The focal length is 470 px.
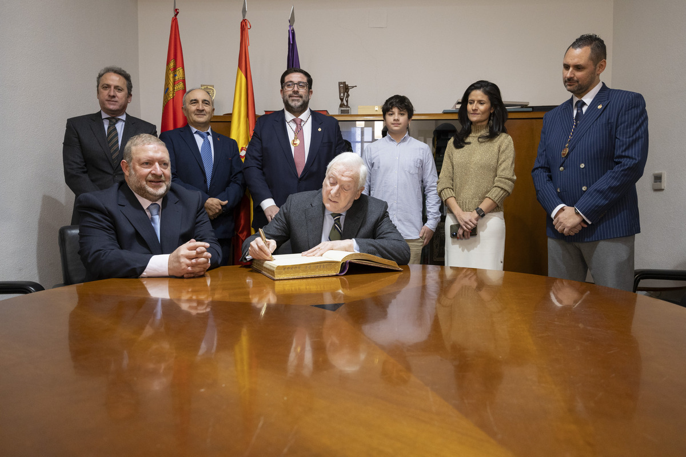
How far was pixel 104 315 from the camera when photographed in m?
1.10

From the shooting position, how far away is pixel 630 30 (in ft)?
13.8

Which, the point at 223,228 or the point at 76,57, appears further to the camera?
the point at 76,57

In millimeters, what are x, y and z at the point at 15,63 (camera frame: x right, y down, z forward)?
(-2157, -1085, 3107)

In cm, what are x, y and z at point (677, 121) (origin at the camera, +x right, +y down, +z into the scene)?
(243, -77, 343)

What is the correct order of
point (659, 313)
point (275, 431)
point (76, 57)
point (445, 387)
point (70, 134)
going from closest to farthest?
point (275, 431)
point (445, 387)
point (659, 313)
point (70, 134)
point (76, 57)

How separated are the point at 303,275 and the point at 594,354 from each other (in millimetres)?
952

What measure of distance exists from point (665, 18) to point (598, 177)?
211cm

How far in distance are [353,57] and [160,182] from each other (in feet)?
10.8

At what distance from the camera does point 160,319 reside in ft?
3.49

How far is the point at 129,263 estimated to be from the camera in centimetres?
167

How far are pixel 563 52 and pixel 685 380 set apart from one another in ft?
15.1

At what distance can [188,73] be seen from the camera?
4.81 metres

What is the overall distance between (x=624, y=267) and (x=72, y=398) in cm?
245

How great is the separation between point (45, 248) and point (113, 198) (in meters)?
1.96

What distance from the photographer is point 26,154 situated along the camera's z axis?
126 inches

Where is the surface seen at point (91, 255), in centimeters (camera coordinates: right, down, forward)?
(-92, 10, 173)

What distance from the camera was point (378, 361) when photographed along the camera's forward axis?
80 cm

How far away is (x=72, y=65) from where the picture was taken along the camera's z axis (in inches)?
147

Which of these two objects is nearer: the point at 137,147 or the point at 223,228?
the point at 137,147

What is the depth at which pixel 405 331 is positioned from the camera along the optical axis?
3.19 feet

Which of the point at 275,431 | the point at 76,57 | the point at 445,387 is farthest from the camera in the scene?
the point at 76,57

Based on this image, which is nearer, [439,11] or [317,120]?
[317,120]
